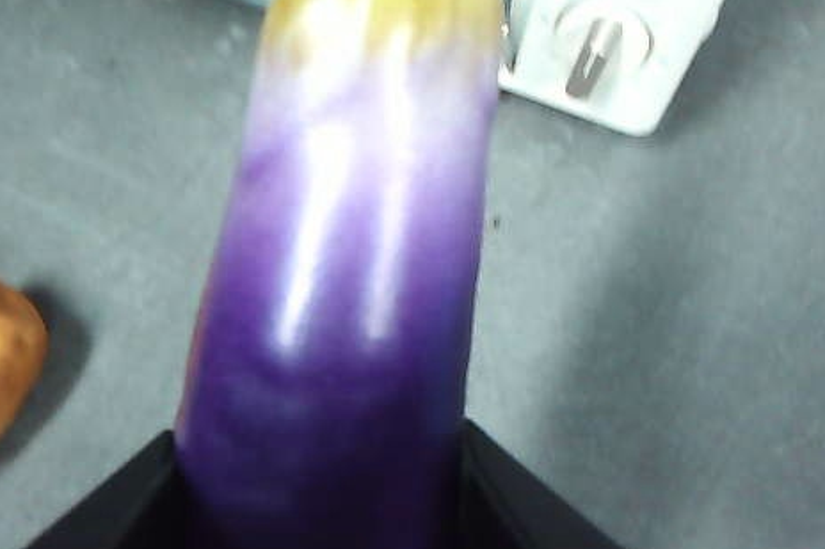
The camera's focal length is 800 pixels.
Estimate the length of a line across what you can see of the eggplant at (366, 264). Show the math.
Actual span: about 3.2 cm
Endpoints: (215, 255), (474, 271)
Span in pixels = sqrt((474 - 215)^2 + (271 - 255)^2) = 259 px
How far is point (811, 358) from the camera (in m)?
0.33
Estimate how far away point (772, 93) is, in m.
0.38
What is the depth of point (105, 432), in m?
0.35
